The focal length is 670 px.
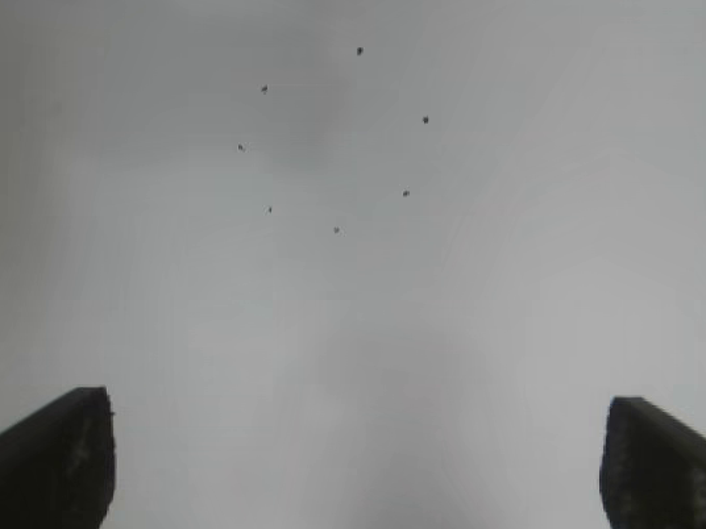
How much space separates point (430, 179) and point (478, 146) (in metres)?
0.027

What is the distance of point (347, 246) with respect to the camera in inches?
12.91

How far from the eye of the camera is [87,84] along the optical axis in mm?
327

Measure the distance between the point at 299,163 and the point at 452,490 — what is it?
0.590 ft

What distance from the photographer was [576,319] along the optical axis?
12.70 inches

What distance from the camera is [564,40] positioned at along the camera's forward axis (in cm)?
30.3

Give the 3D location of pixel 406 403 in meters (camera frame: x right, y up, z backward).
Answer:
(0.027, -0.069, -0.337)

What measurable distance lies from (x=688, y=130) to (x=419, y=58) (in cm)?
12.5

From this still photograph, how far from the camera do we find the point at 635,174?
1.017 ft

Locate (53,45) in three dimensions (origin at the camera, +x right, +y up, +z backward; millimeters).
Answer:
(-142, 104, -326)

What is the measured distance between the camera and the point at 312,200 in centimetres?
32.6

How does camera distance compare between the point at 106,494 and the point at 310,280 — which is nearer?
the point at 106,494

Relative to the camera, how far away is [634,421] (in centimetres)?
11.0

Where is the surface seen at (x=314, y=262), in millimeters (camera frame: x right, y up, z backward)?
(-19, 1, -331)

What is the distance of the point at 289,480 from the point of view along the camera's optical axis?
1.144ft

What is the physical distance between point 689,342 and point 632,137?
0.101m

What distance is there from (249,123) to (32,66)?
10.8 cm

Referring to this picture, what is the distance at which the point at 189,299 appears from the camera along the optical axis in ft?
1.114

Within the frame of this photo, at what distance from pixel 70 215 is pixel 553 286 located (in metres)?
0.239

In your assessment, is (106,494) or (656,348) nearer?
(106,494)
